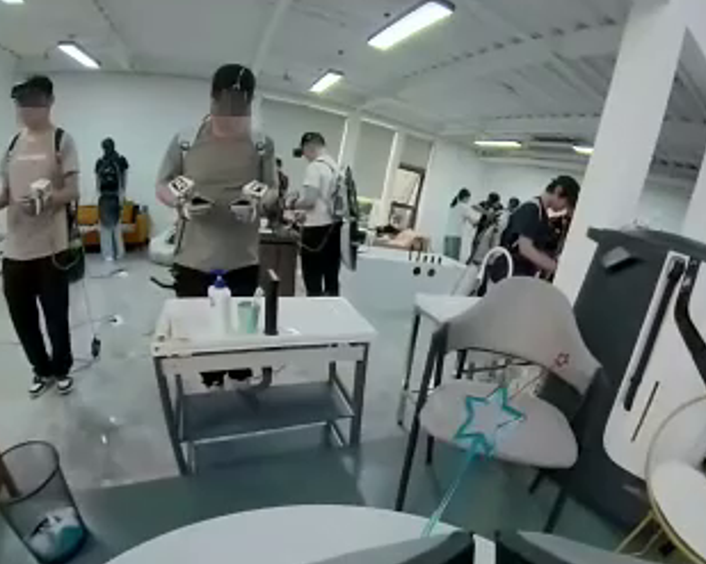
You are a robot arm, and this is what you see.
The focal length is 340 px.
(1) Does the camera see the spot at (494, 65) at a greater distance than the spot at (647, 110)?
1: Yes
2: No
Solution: 1: Yes
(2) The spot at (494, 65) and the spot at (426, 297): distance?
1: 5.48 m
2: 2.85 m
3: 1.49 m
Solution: 2: 2.85 m
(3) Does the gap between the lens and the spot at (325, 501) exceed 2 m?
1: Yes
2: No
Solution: 2: No
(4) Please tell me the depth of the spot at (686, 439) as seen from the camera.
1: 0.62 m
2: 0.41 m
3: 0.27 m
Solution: 1: 0.62 m
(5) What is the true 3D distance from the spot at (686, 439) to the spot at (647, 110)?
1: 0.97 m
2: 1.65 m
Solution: 2: 1.65 m
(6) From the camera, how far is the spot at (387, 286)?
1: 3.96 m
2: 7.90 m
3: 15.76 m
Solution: 1: 3.96 m
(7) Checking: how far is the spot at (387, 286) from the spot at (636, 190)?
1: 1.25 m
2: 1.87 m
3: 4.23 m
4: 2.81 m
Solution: 4: 2.81 m
